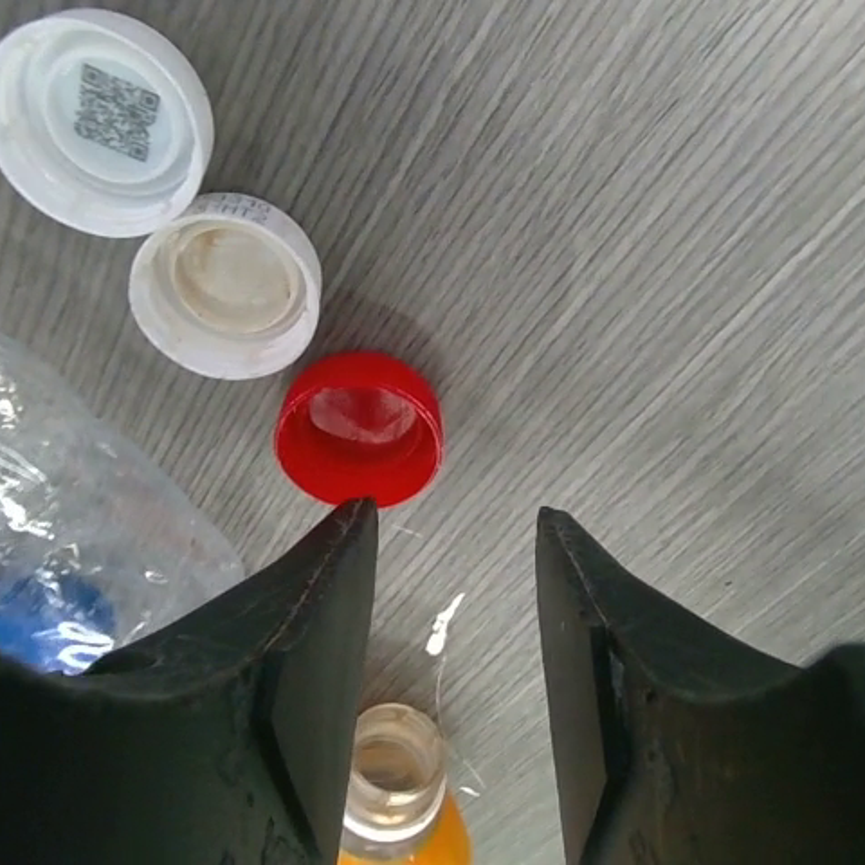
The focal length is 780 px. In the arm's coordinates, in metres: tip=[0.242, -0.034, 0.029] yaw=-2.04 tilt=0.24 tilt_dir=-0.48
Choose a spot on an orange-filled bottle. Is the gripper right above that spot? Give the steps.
Orange-filled bottle: pixel (402, 824)
Spot straight below the gripper: (452, 453)
Gap right in the picture ≈ -0.012 m
Gap up in the picture ≈ -0.085 m
Picture right, in the arm's axes = (cos(yaw), sin(yaw)) = (cos(-2.04), sin(-2.04)) = (-0.452, -0.892)
Picture up, in the arm's axes = (-sin(yaw), cos(yaw)) = (0.892, -0.452)
Move = gap right · picture right + gap up · picture up = -0.012 · (-0.452, -0.892) + (-0.085) · (0.892, -0.452) = (-0.070, 0.049) m
Target = tip + move = (0.242, -0.034) + (-0.070, 0.049) = (0.172, 0.015) m
Distance to move = √((-0.070)² + 0.049²) = 0.085 m
Lined up (within 0.02 m)? 0.085 ≥ 0.02, so no
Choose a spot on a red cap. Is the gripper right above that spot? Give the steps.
Red cap: pixel (359, 422)
Spot straight below the gripper: (452, 453)
Gap right in the picture ≈ -0.019 m
Gap up in the picture ≈ 0.011 m
Picture right, in the arm's axes = (cos(yaw), sin(yaw)) = (cos(-2.04), sin(-2.04)) = (-0.452, -0.892)
Picture up, in the arm's axes = (-sin(yaw), cos(yaw)) = (0.892, -0.452)
Move = gap right · picture right + gap up · picture up = -0.019 · (-0.452, -0.892) + 0.011 · (0.892, -0.452) = (0.018, 0.012) m
Target = tip + move = (0.242, -0.034) + (0.018, 0.012) = (0.260, -0.022) m
Distance to move = √(0.018² + 0.012²) = 0.022 m
Lined up (within 0.02 m)? 0.022 ≥ 0.02, so no
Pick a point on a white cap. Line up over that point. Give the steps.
White cap: pixel (94, 109)
Spot straight below the gripper: (452, 453)
Gap right in the picture ≈ -0.055 m
Gap up in the picture ≈ 0.072 m
Picture right, in the arm's axes = (cos(yaw), sin(yaw)) = (cos(-2.04), sin(-2.04)) = (-0.452, -0.892)
Picture up, in the arm's axes = (-sin(yaw), cos(yaw)) = (0.892, -0.452)
Move = gap right · picture right + gap up · picture up = -0.055 · (-0.452, -0.892) + 0.072 · (0.892, -0.452) = (0.089, 0.017) m
Target = tip + move = (0.242, -0.034) + (0.089, 0.017) = (0.331, -0.017) m
Distance to move = √(0.089² + 0.017²) = 0.091 m
Already lined up (within 0.02 m)? 0.091 ≥ 0.02, so no
